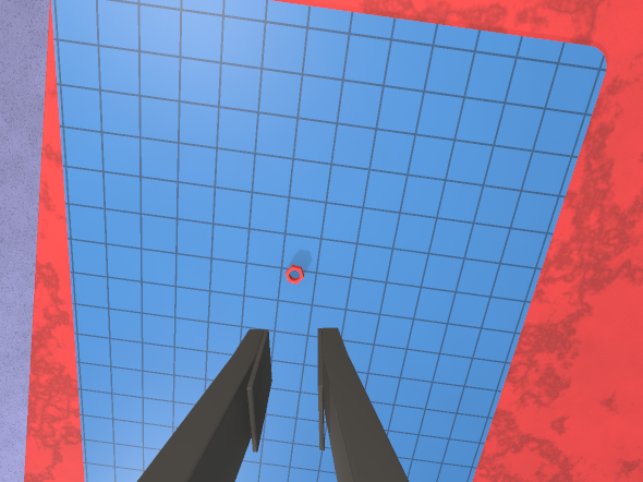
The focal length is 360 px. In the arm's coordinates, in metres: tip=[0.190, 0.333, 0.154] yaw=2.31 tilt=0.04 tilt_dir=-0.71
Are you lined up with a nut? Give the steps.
Nut: at (294, 279)
Going straight down, the gripper lands at: (309, 276)
Gap right in the picture ≈ -0.009 m
Gap up in the picture ≈ -0.001 m
Picture right, in the arm's axes = (cos(yaw), sin(yaw)) = (cos(2.31), sin(2.31)) = (-0.674, 0.739)
Picture up, in the arm's axes = (-sin(yaw), cos(yaw)) = (-0.739, -0.674)
Move = gap right * picture right + gap up * picture up = -0.009 * (-0.674, 0.739) + (-0.001) * (-0.739, -0.674) = (0.007, -0.006) m
Goal = tip + move = (0.190, 0.333) + (0.007, -0.006) = (0.197, 0.327) m
Distance to move = sqrt(0.007^2 + (-0.006)^2) = 0.009 m
Lined up (within 0.02 m)? 0.009 < 0.02, so yes
